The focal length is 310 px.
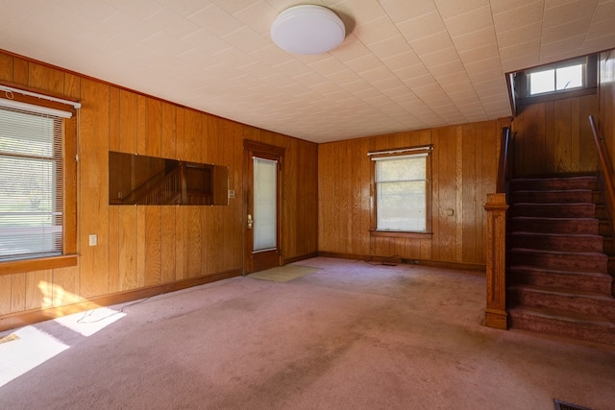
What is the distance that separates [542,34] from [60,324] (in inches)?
201

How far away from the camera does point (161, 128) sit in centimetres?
414

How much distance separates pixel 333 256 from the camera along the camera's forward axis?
6887mm

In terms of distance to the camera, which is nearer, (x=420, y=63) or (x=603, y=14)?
(x=603, y=14)

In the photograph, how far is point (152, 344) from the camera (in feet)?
8.46

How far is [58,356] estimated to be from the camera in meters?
2.38

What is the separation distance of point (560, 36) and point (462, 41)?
0.80 metres

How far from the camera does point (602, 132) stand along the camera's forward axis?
12.3 feet

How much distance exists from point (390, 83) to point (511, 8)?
146 cm

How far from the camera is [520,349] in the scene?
249 cm

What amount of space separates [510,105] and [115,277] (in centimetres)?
574

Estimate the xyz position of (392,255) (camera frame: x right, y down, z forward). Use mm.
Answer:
(1690, 1012, 6156)

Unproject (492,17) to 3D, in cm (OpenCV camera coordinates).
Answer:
(142, -143, 237)

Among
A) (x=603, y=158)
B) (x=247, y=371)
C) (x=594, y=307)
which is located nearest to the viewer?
(x=247, y=371)

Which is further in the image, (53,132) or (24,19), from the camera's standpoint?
(53,132)

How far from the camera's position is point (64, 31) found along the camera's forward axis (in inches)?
98.4

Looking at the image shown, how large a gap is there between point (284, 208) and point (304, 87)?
2846mm

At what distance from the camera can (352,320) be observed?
312 centimetres

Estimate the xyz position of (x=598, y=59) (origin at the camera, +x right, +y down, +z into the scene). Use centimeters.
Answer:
(421, -211, 448)

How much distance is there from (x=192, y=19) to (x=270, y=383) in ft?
8.78

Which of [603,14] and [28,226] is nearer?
[603,14]

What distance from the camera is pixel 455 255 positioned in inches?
217

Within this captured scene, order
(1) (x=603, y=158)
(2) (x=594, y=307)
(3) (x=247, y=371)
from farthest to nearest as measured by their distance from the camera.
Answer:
(1) (x=603, y=158), (2) (x=594, y=307), (3) (x=247, y=371)
